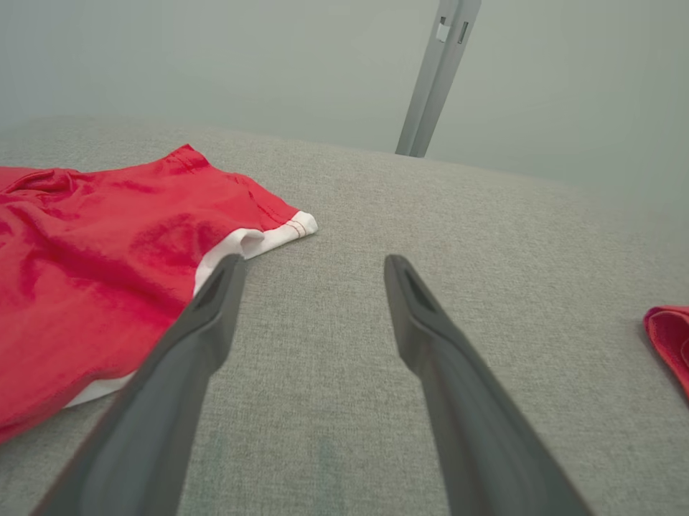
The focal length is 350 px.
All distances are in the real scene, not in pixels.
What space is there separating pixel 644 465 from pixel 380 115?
2.138 feet

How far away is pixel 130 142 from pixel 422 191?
0.933 feet

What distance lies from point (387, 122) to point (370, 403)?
64.6cm

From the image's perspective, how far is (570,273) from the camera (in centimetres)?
28.0

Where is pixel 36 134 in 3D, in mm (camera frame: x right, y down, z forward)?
(-299, -121, 298)

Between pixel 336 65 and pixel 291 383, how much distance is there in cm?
61.2

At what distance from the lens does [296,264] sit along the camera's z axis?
0.741ft

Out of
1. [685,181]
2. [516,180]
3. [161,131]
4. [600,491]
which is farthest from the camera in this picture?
[685,181]

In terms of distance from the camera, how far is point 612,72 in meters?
0.70

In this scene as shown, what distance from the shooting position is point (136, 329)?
0.15m

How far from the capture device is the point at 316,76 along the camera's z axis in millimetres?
631

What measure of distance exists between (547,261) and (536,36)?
1.850ft

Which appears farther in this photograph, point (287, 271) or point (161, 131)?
point (161, 131)

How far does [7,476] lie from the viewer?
0.12m

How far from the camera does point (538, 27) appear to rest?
2.061 ft

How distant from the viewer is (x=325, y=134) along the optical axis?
27.99 inches

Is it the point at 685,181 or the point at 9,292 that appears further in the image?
the point at 685,181

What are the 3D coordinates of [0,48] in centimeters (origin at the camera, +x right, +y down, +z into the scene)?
(-59.0, -36.4, 50.2)

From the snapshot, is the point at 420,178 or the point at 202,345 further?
the point at 420,178

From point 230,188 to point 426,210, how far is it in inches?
6.58

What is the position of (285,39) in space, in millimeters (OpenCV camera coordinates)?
(-101, -377, 579)

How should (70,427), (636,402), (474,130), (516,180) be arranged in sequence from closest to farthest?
(70,427) < (636,402) < (516,180) < (474,130)

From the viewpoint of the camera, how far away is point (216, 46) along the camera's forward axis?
0.57 meters
